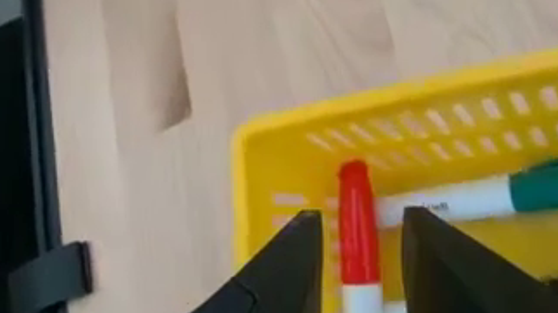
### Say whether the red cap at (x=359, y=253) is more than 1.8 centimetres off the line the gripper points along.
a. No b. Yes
b. Yes

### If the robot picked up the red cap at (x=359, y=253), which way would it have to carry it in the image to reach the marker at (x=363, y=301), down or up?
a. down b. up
a. down

